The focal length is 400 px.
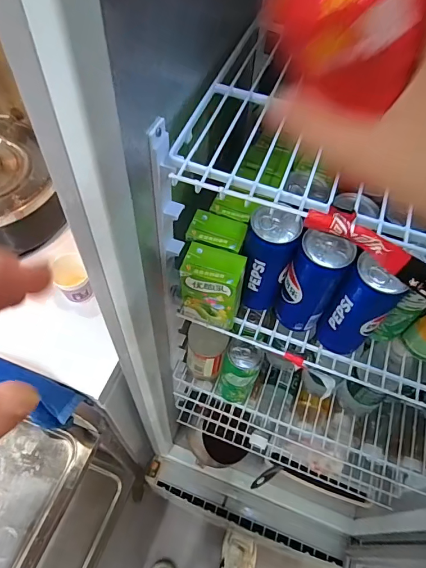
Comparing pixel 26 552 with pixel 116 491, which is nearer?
pixel 26 552

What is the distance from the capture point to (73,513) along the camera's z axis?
1.122 meters

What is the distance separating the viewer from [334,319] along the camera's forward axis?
446 mm

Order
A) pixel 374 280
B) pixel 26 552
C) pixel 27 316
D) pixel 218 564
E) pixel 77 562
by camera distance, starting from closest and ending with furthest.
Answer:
pixel 374 280
pixel 26 552
pixel 27 316
pixel 77 562
pixel 218 564

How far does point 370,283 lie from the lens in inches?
15.03

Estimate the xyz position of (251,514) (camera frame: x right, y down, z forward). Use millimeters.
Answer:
(97, 581, 1005)

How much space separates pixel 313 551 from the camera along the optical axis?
3.148 ft

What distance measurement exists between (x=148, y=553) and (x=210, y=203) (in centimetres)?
119.8

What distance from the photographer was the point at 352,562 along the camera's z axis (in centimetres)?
92.6

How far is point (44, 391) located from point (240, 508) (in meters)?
0.641

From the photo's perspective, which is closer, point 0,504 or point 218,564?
point 0,504

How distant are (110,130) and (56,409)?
535mm

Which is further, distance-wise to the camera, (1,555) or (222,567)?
(222,567)

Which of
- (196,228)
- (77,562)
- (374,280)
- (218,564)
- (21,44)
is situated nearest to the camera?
(21,44)

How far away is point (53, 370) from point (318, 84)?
0.858m

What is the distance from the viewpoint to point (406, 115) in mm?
164

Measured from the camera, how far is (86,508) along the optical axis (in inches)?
44.36

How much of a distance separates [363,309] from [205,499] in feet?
2.772

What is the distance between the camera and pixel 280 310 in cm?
49.3

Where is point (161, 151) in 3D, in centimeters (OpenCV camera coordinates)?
(-4.3, -11.1, 33.3)

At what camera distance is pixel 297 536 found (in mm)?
1008

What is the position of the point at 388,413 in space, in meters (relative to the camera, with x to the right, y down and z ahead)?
(0.304, 0.224, 0.692)

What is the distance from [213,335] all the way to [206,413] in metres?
0.291
